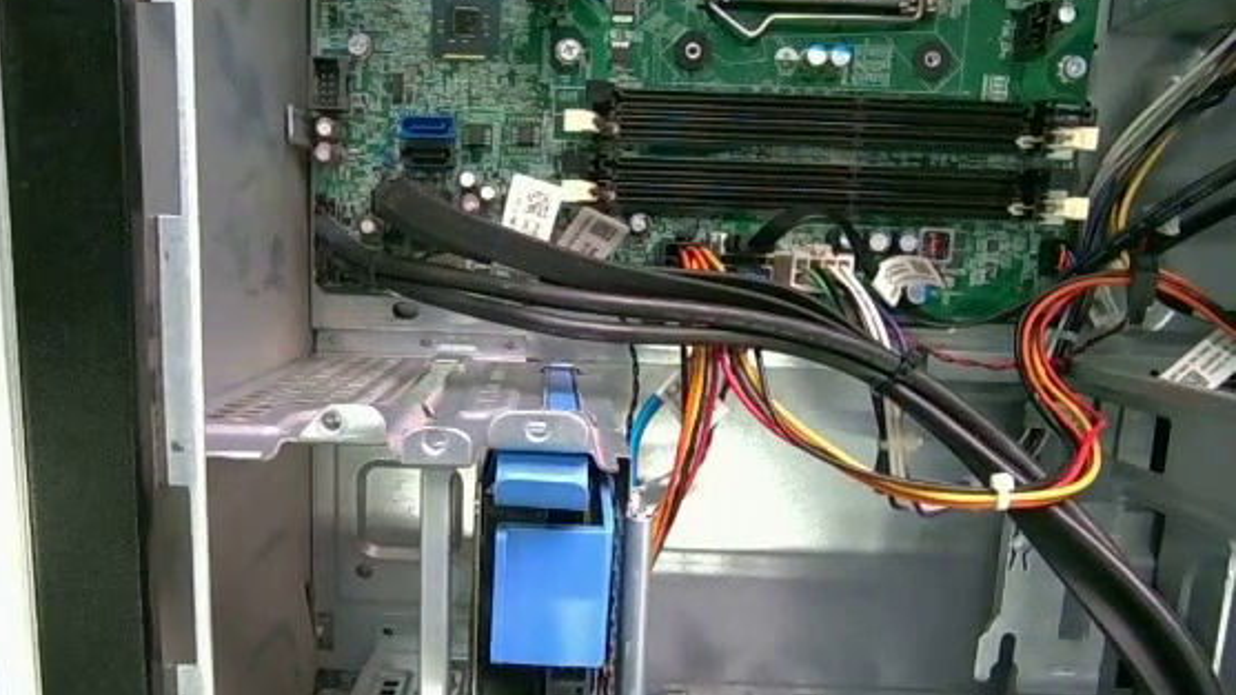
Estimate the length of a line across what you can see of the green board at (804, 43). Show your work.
Real size ≈ 24.4 cm
Endpoints: (316, 43), (1092, 43)
Apparent size = 1092 - 316 = 776 px
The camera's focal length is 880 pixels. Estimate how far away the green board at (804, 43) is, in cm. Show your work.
Distance from the camera = focal length * real size / apparent size = 880 * 24.4 / 776 = 27.7 cm
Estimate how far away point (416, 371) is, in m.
0.261
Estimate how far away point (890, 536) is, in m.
0.319
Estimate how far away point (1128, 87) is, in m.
0.282
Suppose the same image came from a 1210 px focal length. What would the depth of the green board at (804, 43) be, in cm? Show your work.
Distance from the camera = focal length * real size / apparent size = 1210 * 24.4 / 776 = 38.0 cm
